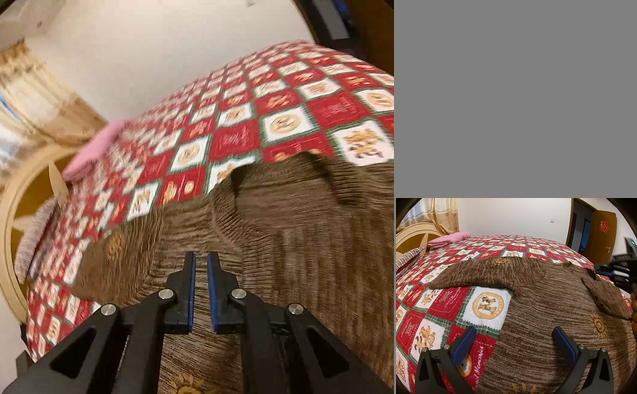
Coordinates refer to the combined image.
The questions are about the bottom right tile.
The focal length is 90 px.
Input: Quick one: depth of the red checked quilt seen at (441,303) (millimeters)? No need to be exact.
Output: 134
Input: Need to know the nearer one: the brown knit sweater seen at (546,303) or the pink folded blanket seen at (448,239).
Output: brown knit sweater
Input: Pick the farther one: the spot at (487,231) or the spot at (591,320).
Output: spot at (487,231)
Input: Is the spot at (553,289) more than 400 mm from where the picture was taken? (yes/no)
Output: no
Input: Does the spot at (466,338) appear deeper in the image than the spot at (513,232)? (yes/no)
Output: no
Input: In terms of distance to the camera, which is greater: the spot at (449,304) or the spot at (491,374)?
Output: spot at (449,304)
